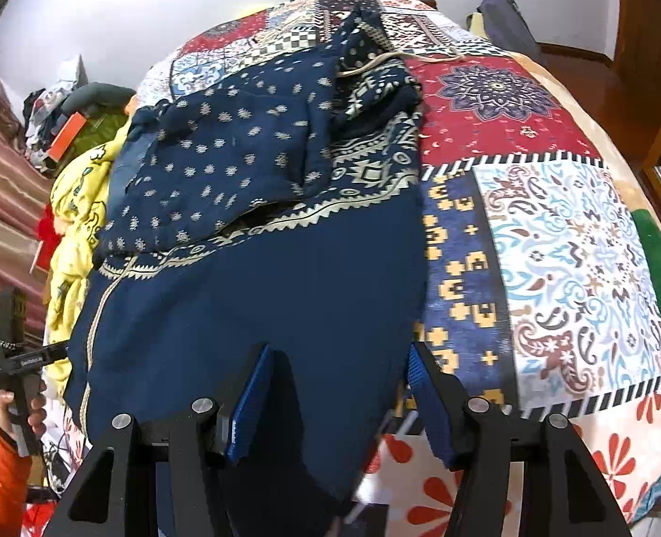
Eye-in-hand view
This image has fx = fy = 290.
- Say whether the point at (280, 41) is located less than 800 millimeters from the camera that shot this. Return a boolean.
= True
- If I'm looking through this camera, how far away is the patchwork bedspread located at (568, 231) in mm? Just the number.
= 112
- Determine the distance from the point at (325, 507) to the patchwork bedspread located at (568, 231). Measure in mm. Just the number.
= 175
